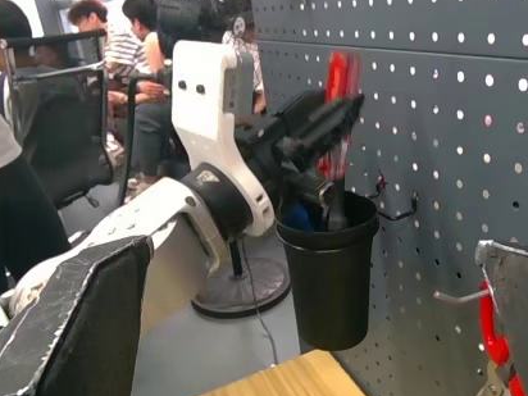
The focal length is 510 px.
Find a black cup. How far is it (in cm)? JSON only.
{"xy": [330, 263], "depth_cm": 37.2}
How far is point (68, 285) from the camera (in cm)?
7.4
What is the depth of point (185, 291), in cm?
29.6
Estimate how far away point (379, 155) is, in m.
0.42
